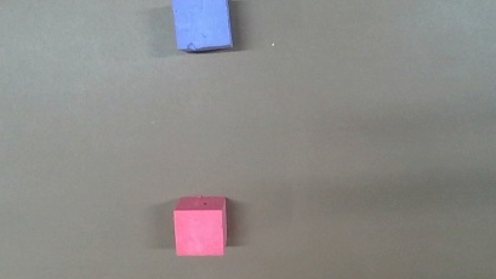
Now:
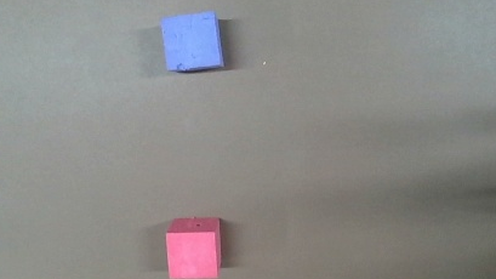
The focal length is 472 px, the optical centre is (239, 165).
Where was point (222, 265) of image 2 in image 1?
[228, 243]
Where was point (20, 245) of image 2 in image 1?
[28, 221]
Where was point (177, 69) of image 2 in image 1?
[187, 49]
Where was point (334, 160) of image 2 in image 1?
[339, 142]
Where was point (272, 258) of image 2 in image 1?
[276, 238]
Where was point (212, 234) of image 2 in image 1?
[219, 213]
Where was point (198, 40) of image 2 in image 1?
[209, 20]
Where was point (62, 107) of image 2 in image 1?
[72, 85]
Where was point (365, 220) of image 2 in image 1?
[369, 201]
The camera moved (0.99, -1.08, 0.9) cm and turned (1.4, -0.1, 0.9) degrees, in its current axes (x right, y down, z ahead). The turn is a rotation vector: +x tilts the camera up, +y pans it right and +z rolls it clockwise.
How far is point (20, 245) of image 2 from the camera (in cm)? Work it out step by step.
Same point in image 1: (28, 221)
Lens distortion: small
Corrected for the turn = (28, 221) rotated by (-1.4, 0.1, -0.9) degrees = (29, 236)
Parallax in x = 29 - 20 = 9 px, too small to triangulate
Depth by eye ≈ 63.6 cm
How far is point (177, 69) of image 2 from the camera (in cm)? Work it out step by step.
Same point in image 1: (187, 49)
Lens distortion: small
Corrected for the turn = (187, 49) rotated by (-1.4, 0.1, -0.9) degrees = (186, 62)
Parallax in x = 186 - 177 = 9 px, too small to triangulate
Depth by eye ≈ 53.4 cm
